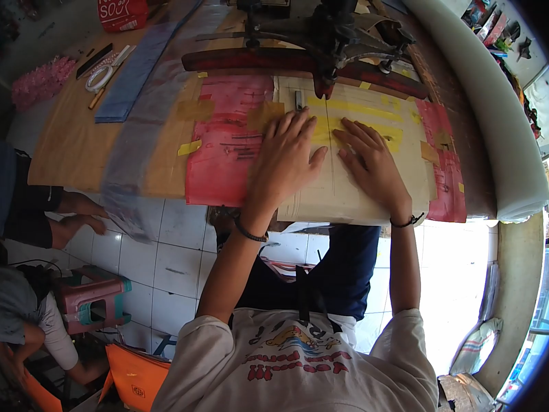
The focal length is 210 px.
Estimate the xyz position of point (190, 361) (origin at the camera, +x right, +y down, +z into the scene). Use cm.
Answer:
(-10.8, 21.3, 21.1)

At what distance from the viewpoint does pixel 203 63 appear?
11.68 inches

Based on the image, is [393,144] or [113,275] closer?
[393,144]

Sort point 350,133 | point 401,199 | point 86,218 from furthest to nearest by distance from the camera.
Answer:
point 86,218 > point 350,133 > point 401,199

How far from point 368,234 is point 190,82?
1.695 feet

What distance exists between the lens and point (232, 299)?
0.329 metres

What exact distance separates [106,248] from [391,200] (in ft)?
5.069

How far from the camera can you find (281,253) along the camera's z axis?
1140 mm

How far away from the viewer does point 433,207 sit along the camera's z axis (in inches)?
13.38

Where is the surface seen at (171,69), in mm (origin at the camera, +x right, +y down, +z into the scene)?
(-225, -310, 358)

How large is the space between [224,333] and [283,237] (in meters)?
0.890

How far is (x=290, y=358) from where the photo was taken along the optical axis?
0.253 meters

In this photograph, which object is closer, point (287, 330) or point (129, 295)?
point (287, 330)

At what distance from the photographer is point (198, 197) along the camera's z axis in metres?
0.320

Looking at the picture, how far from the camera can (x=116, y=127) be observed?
0.323 metres

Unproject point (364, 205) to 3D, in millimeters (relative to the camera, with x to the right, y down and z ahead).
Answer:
(152, 0, 335)

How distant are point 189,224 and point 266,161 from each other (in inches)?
39.21

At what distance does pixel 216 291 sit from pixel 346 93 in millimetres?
449

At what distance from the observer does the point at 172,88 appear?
13.69 inches

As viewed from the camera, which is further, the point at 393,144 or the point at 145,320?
the point at 145,320

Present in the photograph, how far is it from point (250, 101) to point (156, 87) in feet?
0.706

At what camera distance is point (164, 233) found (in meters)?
1.145

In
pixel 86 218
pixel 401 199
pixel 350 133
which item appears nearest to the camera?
pixel 401 199
